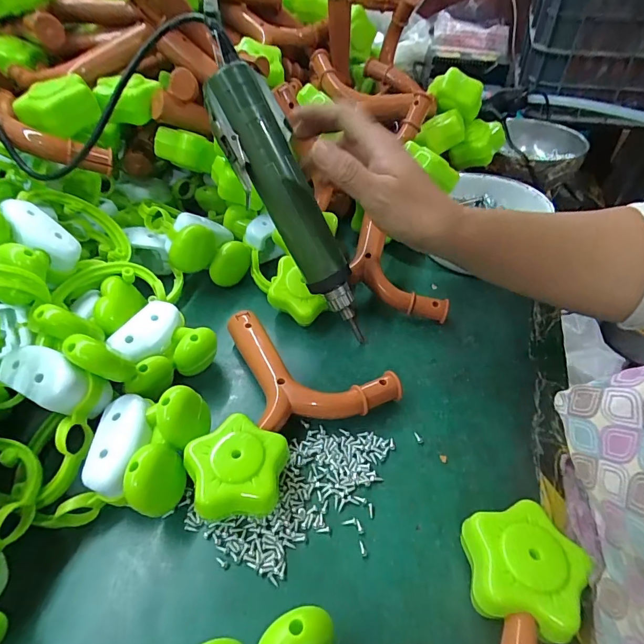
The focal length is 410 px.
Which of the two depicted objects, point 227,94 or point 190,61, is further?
point 190,61

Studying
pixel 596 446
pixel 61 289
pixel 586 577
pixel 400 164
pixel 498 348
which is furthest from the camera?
pixel 498 348

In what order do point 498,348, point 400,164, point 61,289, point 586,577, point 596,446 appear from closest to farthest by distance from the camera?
point 596,446
point 586,577
point 400,164
point 61,289
point 498,348

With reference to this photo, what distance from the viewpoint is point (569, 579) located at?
0.735 ft

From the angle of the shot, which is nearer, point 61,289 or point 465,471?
point 465,471

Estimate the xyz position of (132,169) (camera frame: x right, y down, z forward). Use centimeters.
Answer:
(-21.5, -17.3, 46.7)

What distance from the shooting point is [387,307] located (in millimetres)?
421

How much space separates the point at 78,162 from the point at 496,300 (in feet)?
1.41

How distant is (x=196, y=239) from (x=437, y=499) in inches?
12.16

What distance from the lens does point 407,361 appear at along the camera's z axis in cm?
38.3

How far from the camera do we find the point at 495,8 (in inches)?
32.02

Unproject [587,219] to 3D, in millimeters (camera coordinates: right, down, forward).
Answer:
(220, -85, 341)

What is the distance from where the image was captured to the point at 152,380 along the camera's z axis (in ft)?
1.06

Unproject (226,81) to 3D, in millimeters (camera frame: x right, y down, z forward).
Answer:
(-71, -179, 307)

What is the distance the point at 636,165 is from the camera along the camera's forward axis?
0.84m

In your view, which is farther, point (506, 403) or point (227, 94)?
point (506, 403)

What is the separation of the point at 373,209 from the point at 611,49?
49.0 centimetres

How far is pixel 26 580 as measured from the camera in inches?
9.90

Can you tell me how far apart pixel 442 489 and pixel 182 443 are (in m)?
0.19

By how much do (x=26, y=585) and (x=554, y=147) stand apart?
28.67 inches

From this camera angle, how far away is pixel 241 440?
27.8 centimetres

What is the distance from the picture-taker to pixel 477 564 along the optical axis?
0.24 m

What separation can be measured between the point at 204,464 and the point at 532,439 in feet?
0.82
